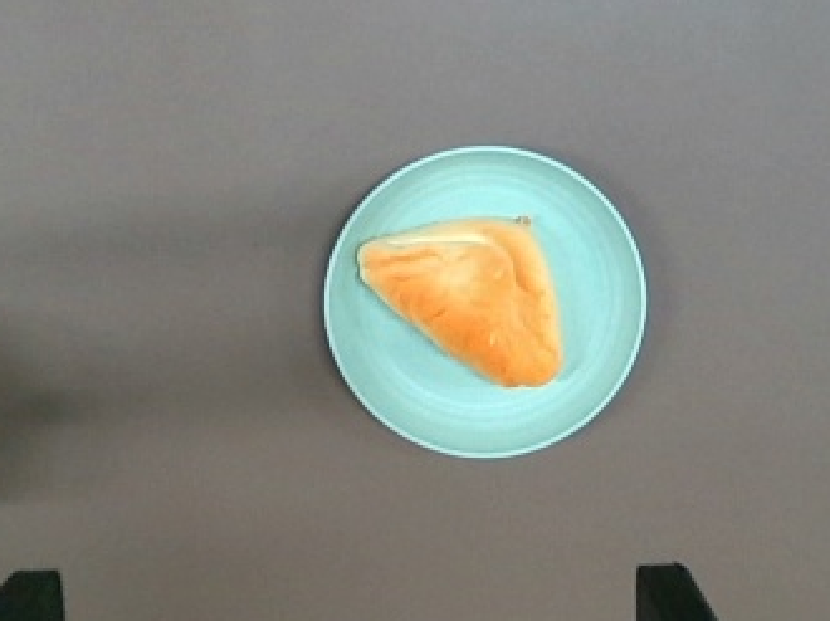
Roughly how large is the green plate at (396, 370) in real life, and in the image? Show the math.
Real span ≈ 20.1 cm
Edge pixels: (325, 301), (645, 301)
Span in pixels = 645 - 325 = 320 px
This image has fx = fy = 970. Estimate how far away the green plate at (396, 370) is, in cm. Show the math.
Depth = focal length * real span / span in pixels = 970 * 20.1 / 320 = 60.9 cm
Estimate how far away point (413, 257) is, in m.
0.589
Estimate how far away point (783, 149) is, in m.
0.608
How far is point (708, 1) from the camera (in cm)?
59.3
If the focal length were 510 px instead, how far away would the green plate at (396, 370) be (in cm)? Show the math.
Depth = focal length * real span / span in pixels = 510 * 20.1 / 320 = 32.0 cm
